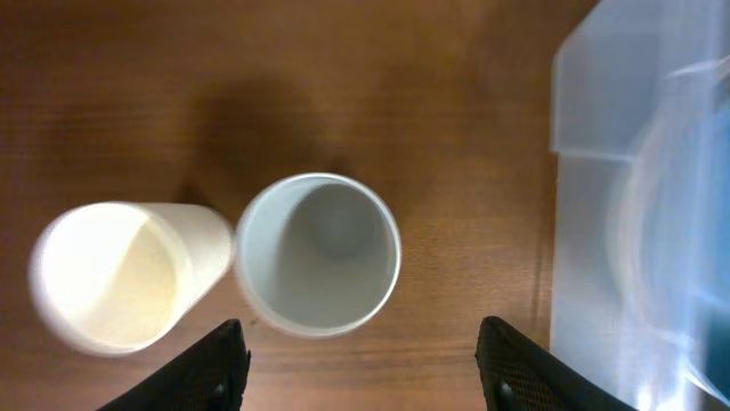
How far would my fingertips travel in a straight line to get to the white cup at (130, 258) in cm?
about 21.1 cm
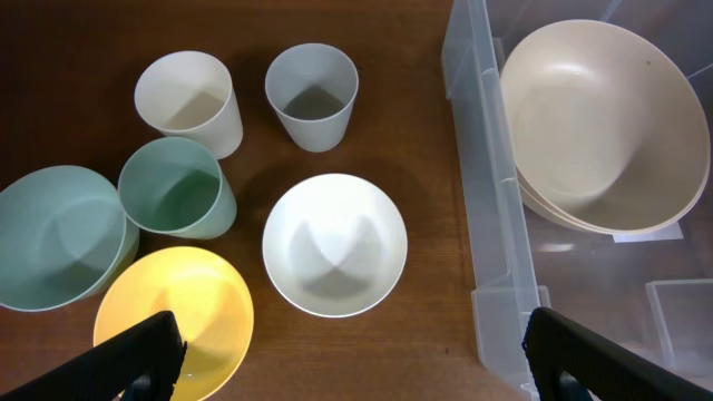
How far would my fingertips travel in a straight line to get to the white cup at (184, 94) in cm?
about 32.0 cm
